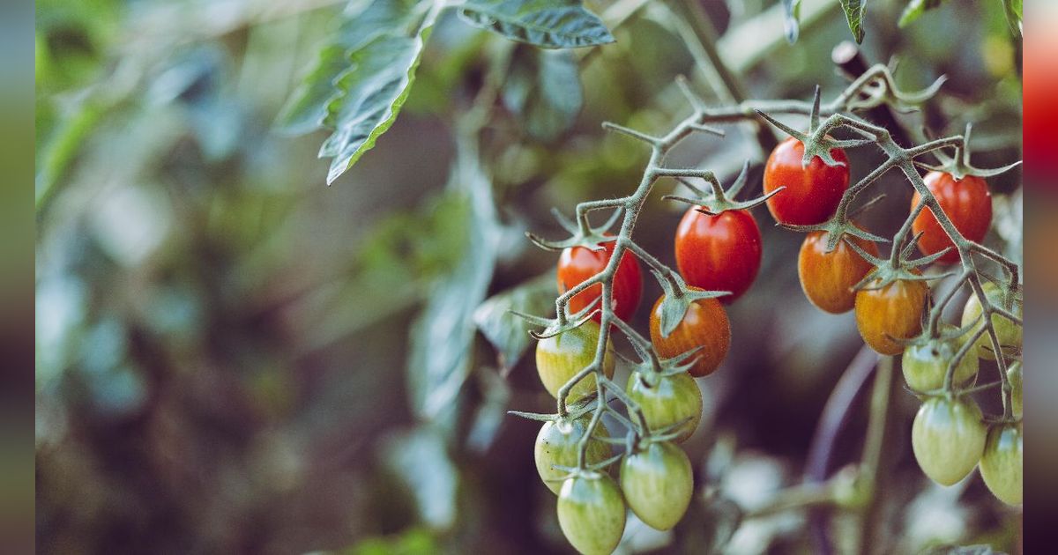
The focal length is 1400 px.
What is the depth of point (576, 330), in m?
0.42
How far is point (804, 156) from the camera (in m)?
0.42
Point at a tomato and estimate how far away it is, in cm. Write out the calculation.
Location: (718, 250)
Opposite edges: (683, 218), (752, 282)
Size in pixels = √((752 - 683)² + (282 - 218)²) = 94 px
Actual size ≈ 3.0 cm
Distance from the camera = focal length · actual size / size in pixels = 1400 · 3.0 / 94 = 44.7 cm
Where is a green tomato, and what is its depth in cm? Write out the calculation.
Location: (658, 484)
Opposite edges: (654, 443), (662, 529)
Size in pixels = √((662 - 654)² + (529 - 443)²) = 86 px
Actual size ≈ 2.5 cm
Distance from the camera = focal length · actual size / size in pixels = 1400 · 2.5 / 86 = 40.7 cm
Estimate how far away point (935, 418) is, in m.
0.40
